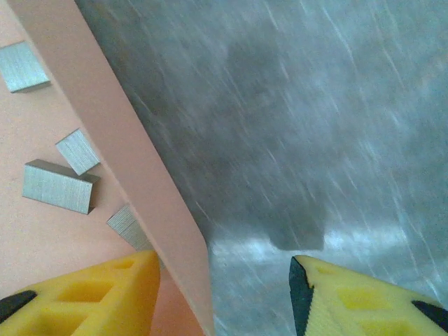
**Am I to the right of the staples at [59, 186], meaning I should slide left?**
Yes

